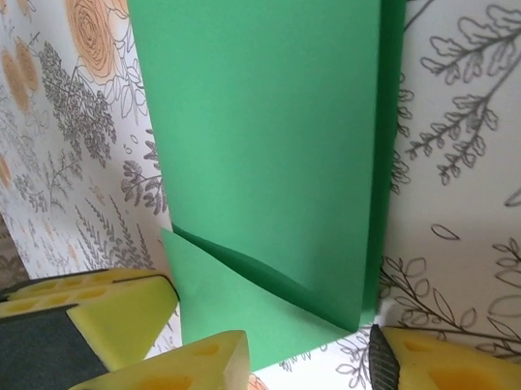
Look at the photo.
[INFO] gripper approach offset of the green paper at (270, 65) (cm): 2
[INFO] TCP lateral offset to the green paper at (270, 65) (cm; count right as positive): -1
[INFO] vertical error from the gripper axis to the green paper at (270, 65), wrist view (cm; count up as positive): 6
